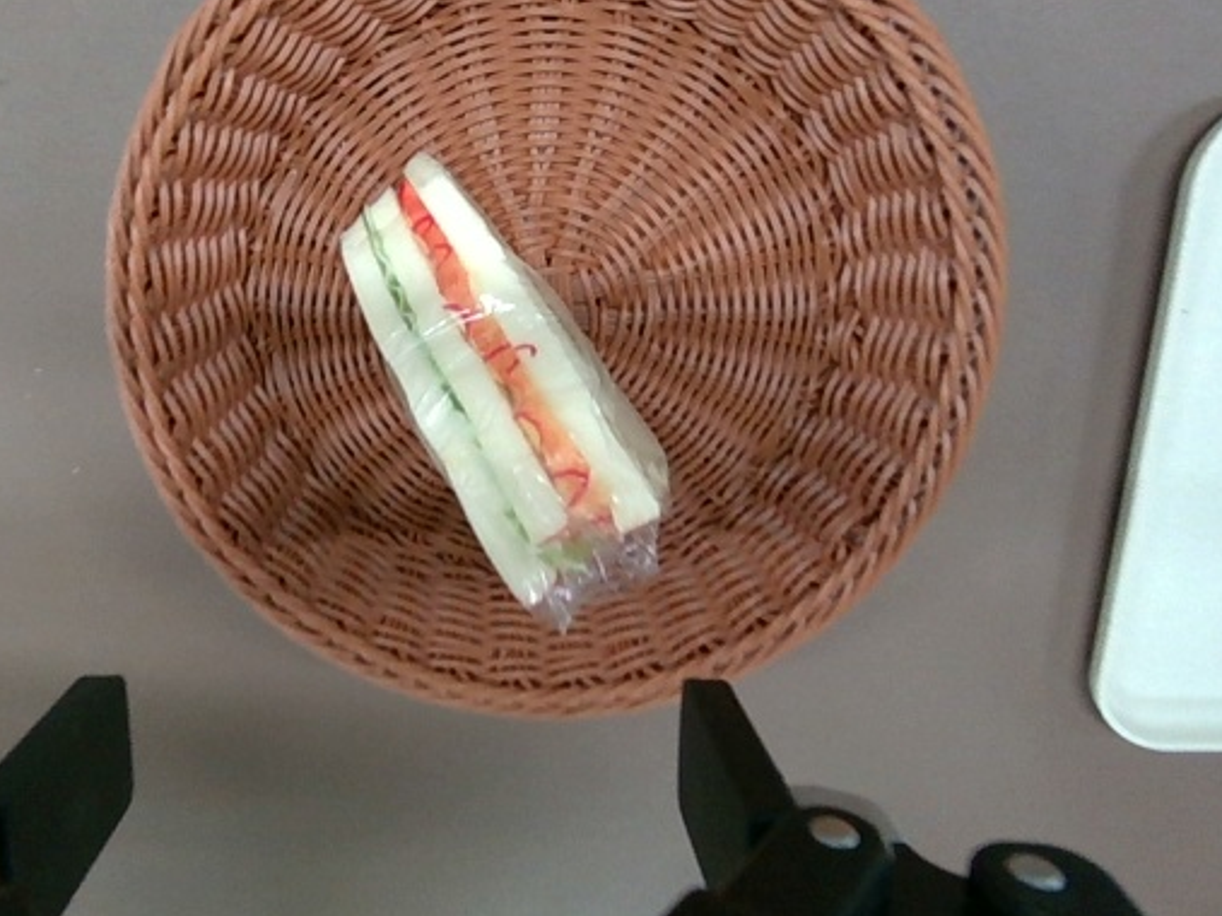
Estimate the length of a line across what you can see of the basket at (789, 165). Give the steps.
Physical size ~ 28.7 cm
Opposite edges: (107, 274), (1003, 274)
Apparent size = 1003 - 107 = 896 px
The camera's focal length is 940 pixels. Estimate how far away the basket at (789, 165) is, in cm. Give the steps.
Depth = focal length * physical size / apparent size = 940 * 28.7 / 896 = 30.1 cm
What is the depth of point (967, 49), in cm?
32.7
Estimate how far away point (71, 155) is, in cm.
34.9
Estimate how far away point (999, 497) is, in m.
0.37
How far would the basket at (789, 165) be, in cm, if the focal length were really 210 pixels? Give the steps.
Depth = focal length * physical size / apparent size = 210 * 28.7 / 896 = 6.7 cm
